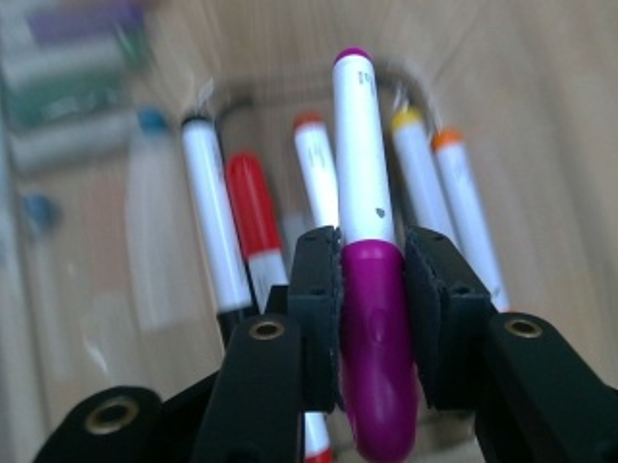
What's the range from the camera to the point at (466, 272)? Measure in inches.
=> around 3.1 in
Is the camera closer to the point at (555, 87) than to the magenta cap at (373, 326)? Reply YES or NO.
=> NO
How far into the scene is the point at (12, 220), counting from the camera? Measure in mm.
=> around 194 mm
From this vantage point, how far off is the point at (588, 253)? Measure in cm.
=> around 20.7 cm
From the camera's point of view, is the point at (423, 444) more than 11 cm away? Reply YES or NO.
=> YES
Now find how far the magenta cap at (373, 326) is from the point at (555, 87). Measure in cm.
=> around 20.9 cm
